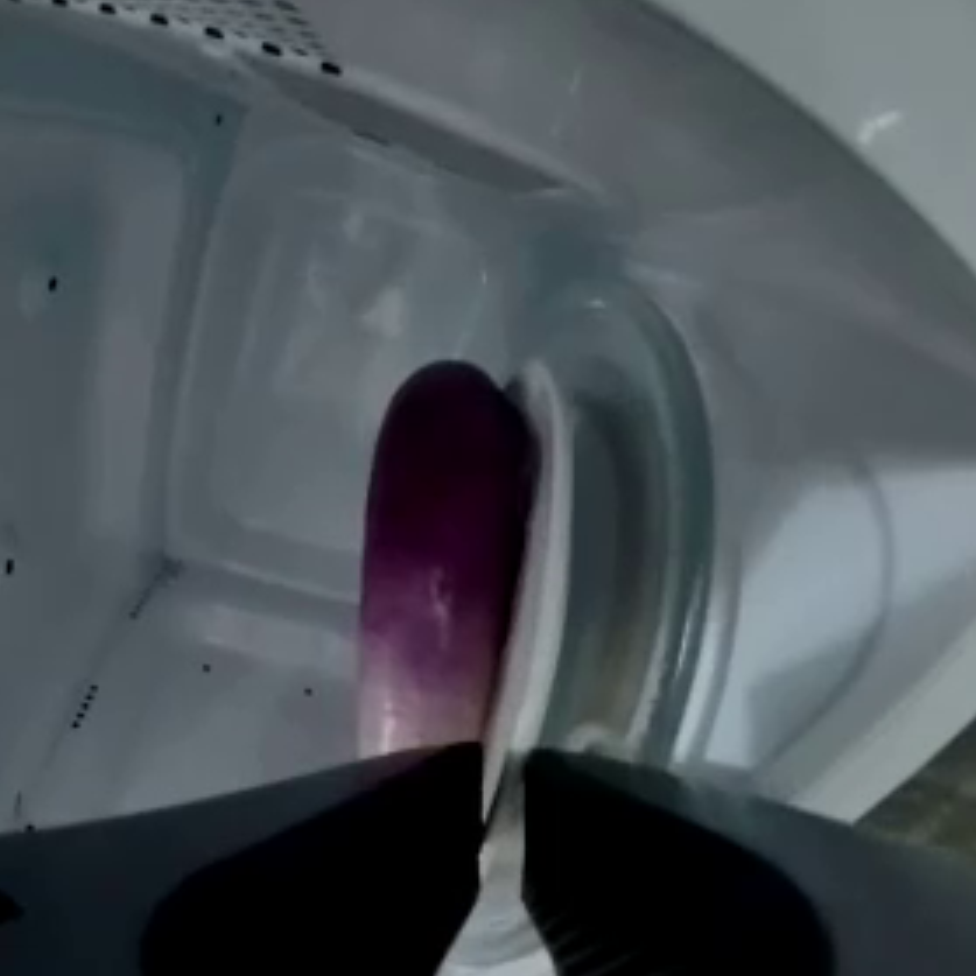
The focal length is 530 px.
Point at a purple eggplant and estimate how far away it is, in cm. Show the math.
Position in the image: (442, 543)
Endpoints: (363, 552), (519, 571)
Size in the image = sqrt((519 - 363)**2 + (571 - 552)**2) = 157 px
Physical size ~ 3.8 cm
Distance = focal length * physical size / size in the image = 530 * 3.8 / 157 = 12.8 cm
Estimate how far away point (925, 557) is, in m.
0.06
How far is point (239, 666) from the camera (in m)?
0.27
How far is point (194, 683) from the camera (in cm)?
25.2
